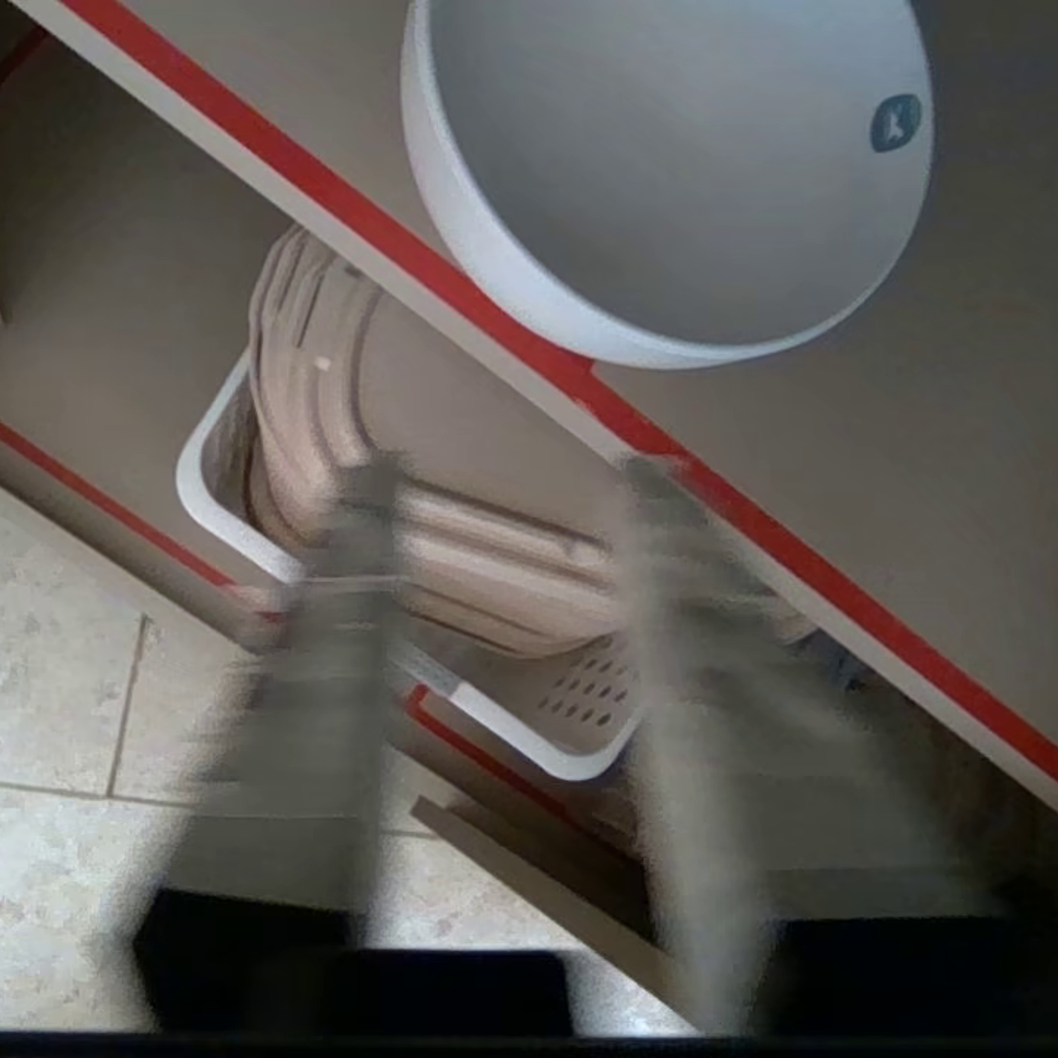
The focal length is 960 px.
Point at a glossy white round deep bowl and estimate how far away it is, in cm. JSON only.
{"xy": [672, 144], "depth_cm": 22.8}
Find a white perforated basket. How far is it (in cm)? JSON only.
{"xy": [554, 703], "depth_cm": 53.6}
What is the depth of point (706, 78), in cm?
22.5
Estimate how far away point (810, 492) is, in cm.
26.1
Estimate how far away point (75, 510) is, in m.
0.59
